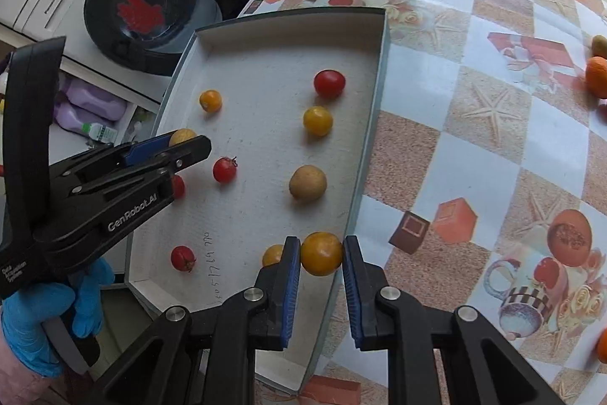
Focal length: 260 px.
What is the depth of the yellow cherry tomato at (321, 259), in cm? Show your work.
True span ≈ 2.1 cm
Edges: (321, 231), (321, 276)
Span in the image = 276 − 231 = 45 px
Depth = focal length × true span ÷ span in the image = 260 × 2.1 ÷ 45 = 12.1 cm
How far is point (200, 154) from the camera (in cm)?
17.9
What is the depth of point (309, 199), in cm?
17.2
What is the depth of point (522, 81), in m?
0.150
